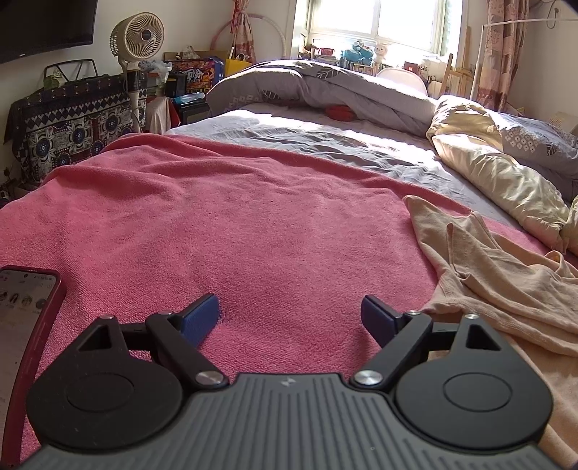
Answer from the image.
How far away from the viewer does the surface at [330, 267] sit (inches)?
Close to 7.8 in.

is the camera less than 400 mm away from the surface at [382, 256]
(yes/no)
yes

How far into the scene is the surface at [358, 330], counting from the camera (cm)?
The surface at [358, 330] sits about 14.9 cm away.

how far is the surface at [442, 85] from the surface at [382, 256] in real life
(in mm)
Around 2295 mm.

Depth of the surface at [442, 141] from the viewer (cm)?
Approximately 57.4 cm.

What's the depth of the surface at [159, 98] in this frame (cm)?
Around 131.2 cm.

